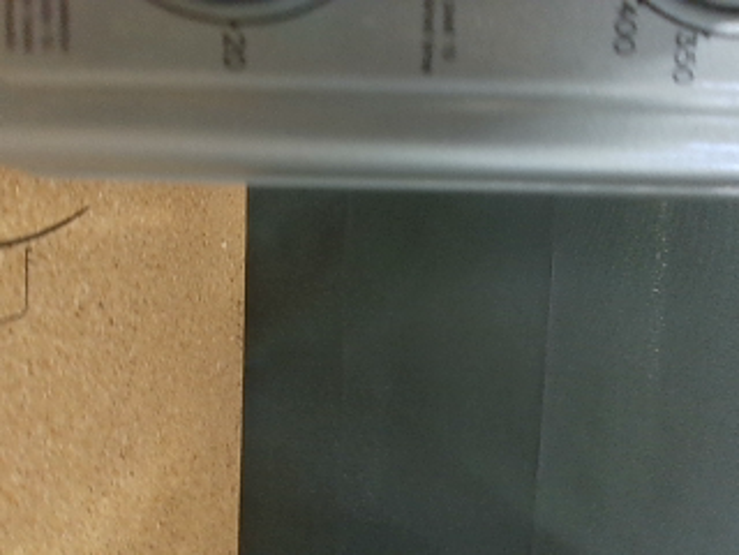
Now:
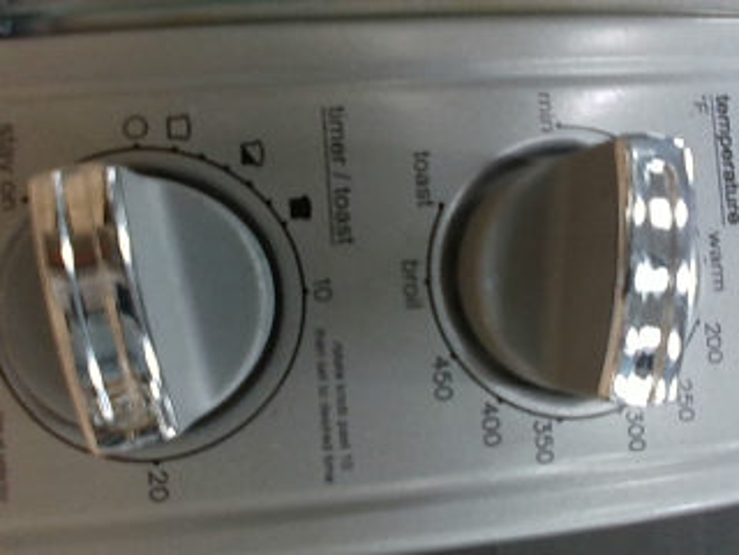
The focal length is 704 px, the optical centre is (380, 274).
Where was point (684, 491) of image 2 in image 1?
out of view
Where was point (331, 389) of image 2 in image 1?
out of view
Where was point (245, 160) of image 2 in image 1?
out of view
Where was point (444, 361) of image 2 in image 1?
out of view
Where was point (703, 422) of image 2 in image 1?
out of view
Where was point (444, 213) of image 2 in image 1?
out of view
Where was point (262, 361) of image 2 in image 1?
out of view
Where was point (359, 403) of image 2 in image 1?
out of view
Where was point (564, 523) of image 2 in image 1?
[692, 159]
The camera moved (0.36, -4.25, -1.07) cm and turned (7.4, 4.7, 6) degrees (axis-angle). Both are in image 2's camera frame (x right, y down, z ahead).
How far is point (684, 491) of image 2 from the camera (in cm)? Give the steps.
Match in image 1: out of view, so can't triangulate
Depth ≈ 10.7 cm
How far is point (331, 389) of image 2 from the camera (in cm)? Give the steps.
Match in image 1: out of view, so can't triangulate
Depth ≈ 10.0 cm
